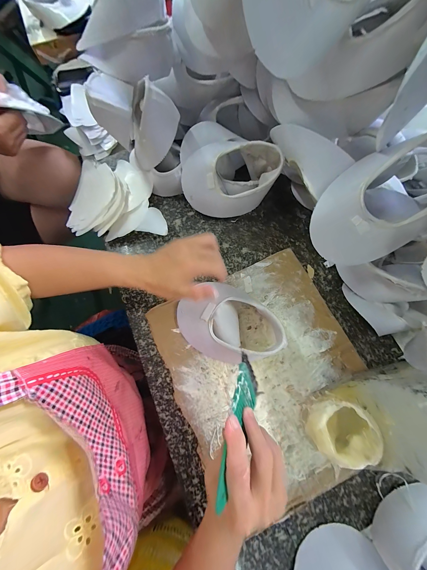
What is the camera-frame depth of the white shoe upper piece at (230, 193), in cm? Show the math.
Edges: (181, 173), (280, 173)
Real size parallel to the image plane ≈ 17.0 cm
Size in pixels = 280 − 181 = 99 px
Focal length ≈ 210 px
Depth = focal length × real size / size in pixels = 210 × 17.0 / 99 = 36.1 cm
